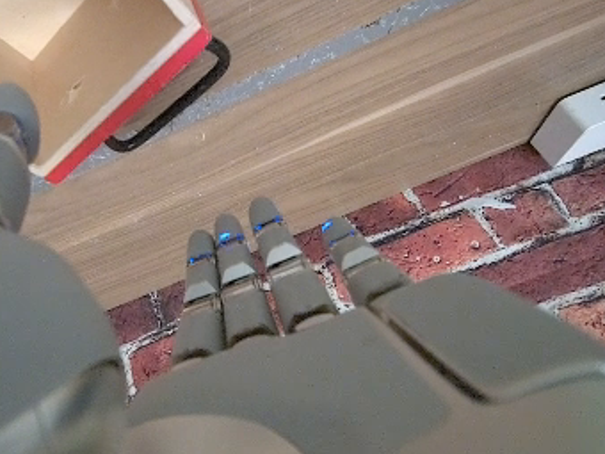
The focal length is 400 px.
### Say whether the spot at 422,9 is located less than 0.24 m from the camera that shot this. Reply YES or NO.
NO

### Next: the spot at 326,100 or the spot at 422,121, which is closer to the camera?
the spot at 326,100

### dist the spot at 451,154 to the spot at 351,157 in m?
0.151 m

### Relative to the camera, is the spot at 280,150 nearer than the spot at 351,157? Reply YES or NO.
YES

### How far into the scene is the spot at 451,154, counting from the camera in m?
0.559 m

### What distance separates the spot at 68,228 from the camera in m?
0.355 m

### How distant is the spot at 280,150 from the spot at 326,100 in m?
0.060 m

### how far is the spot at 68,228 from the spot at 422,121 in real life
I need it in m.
0.385 m

